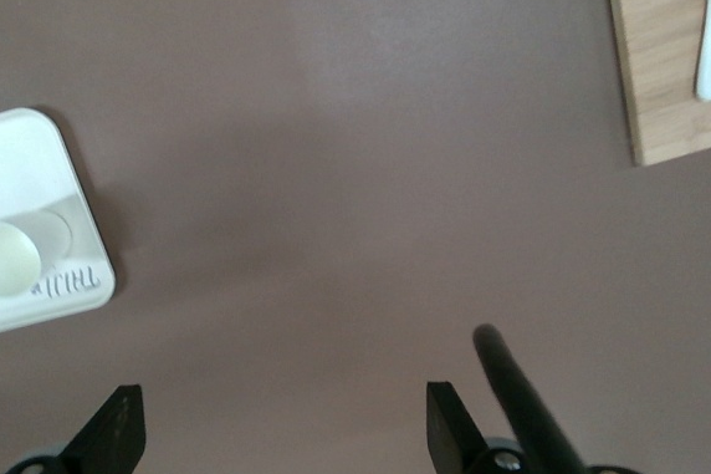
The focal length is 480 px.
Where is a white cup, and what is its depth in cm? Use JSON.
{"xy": [3, 255], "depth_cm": 47.1}
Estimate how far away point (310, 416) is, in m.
0.575
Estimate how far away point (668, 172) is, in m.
0.499
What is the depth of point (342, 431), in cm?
58.0
